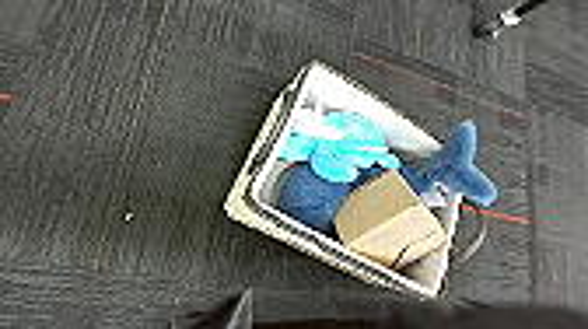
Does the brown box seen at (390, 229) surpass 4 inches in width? yes
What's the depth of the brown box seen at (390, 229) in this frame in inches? 19.5 inches
